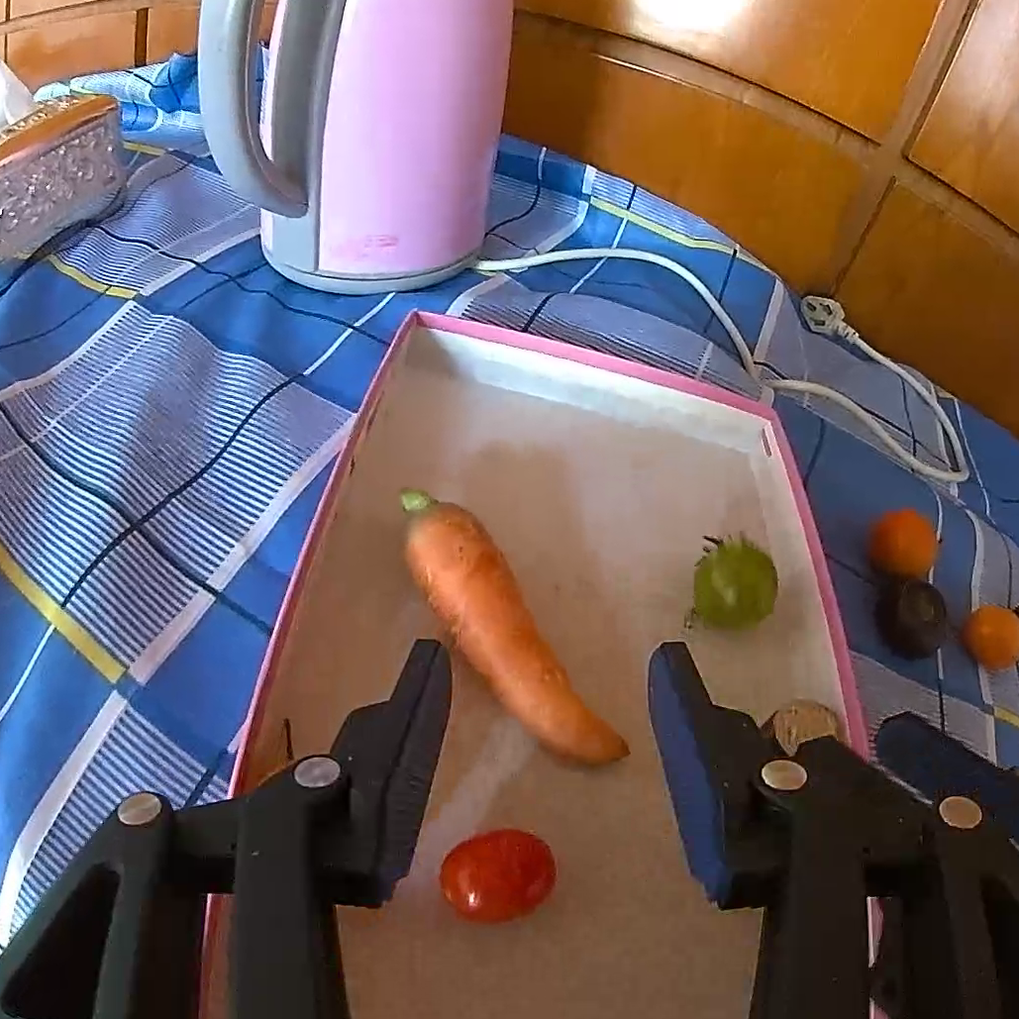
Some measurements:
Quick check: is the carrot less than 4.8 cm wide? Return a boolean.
True

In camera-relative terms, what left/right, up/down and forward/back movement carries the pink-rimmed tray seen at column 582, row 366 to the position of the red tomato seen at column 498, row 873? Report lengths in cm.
2.9 cm to the left, 15.3 cm down, 14.7 cm back.

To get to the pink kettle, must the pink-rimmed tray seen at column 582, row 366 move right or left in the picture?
Left.

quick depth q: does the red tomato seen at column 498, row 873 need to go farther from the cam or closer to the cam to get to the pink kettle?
Farther.

